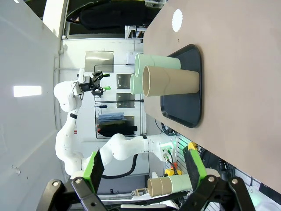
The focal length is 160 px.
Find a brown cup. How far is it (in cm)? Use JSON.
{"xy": [171, 81], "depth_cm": 41.1}
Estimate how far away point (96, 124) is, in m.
4.394
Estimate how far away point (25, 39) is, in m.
2.044
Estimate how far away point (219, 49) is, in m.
0.344
